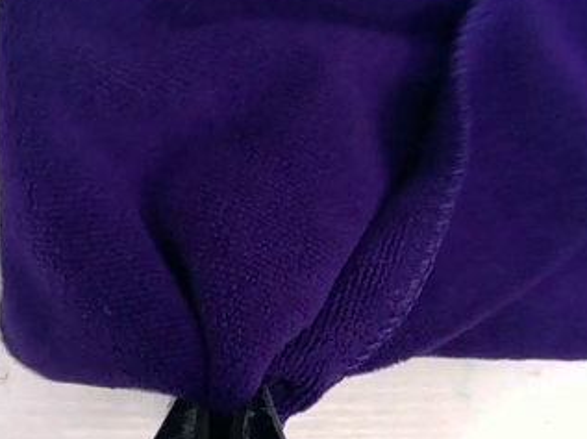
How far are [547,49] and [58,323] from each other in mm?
129

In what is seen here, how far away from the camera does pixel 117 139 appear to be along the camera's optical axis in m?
0.150

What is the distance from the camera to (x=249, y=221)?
0.153 m

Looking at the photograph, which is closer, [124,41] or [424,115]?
[124,41]

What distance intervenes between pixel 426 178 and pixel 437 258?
0.89 inches

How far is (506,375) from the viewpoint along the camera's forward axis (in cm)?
21.9

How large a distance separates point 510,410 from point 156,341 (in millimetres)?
130

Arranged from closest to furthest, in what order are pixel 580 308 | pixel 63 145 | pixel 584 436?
1. pixel 63 145
2. pixel 580 308
3. pixel 584 436

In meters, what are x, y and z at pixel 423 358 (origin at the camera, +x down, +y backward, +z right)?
(0.040, -0.207, 0.037)

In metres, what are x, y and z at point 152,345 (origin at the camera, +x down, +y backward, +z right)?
(0.026, -0.145, -0.029)

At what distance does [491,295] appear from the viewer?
0.188 metres

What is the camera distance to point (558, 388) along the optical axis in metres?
0.227

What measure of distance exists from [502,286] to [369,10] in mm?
78

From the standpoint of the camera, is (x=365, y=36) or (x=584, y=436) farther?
(x=584, y=436)

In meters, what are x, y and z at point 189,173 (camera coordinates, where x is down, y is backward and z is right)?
(-0.010, -0.154, -0.022)

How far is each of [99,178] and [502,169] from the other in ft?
0.319

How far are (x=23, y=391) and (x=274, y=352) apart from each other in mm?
70

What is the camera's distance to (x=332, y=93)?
16.0 cm

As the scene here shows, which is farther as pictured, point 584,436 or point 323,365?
point 584,436

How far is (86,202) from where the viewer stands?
5.76 inches

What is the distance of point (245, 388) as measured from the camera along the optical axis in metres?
0.138

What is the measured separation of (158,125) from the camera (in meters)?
0.152

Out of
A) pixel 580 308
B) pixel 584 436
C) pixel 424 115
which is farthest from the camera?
pixel 584 436
